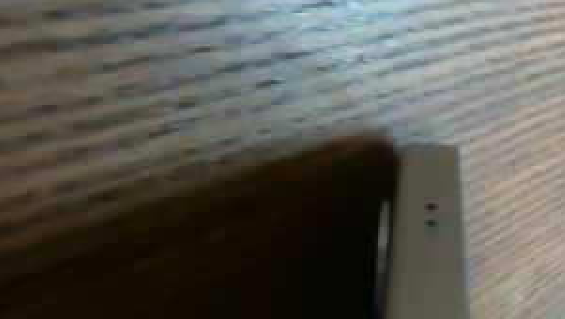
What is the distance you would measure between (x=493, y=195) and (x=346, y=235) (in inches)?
1.43

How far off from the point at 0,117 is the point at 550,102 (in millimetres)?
89

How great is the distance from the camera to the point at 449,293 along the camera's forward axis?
62 mm

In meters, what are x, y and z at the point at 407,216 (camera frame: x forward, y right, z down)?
(0.071, 0.015, 0.007)

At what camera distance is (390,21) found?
7.4cm

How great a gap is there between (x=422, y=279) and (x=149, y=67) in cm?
3.3

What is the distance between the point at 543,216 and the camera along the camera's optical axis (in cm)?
12.2

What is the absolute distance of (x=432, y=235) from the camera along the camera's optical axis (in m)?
0.069

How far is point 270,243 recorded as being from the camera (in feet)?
0.242

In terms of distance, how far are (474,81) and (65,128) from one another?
0.058 m

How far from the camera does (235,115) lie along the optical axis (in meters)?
0.064

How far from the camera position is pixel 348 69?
0.236 ft

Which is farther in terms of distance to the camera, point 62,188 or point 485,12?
point 485,12

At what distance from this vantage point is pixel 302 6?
6.5cm

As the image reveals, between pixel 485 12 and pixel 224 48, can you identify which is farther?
pixel 485 12

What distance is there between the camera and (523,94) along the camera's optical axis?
0.100 metres

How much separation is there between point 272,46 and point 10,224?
0.093 feet

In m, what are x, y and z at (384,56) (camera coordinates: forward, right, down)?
(0.075, 0.013, -0.012)

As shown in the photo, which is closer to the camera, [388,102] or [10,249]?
[10,249]

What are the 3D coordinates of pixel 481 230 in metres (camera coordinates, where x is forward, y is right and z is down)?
(0.106, 0.036, 0.013)

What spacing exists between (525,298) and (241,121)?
0.315 ft
